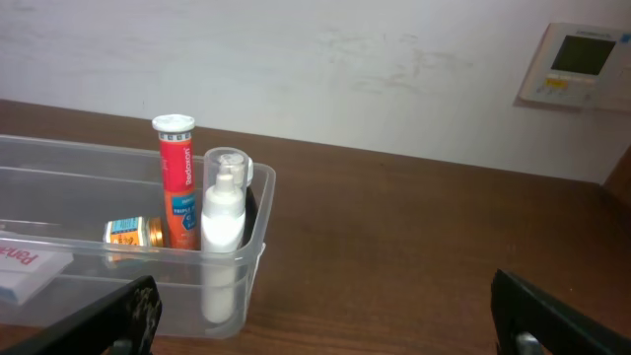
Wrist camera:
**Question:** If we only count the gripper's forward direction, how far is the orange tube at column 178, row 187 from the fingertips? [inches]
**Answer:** 7.3 in

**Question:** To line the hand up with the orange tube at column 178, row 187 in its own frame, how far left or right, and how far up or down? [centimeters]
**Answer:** 12.2 cm left; 5.8 cm down

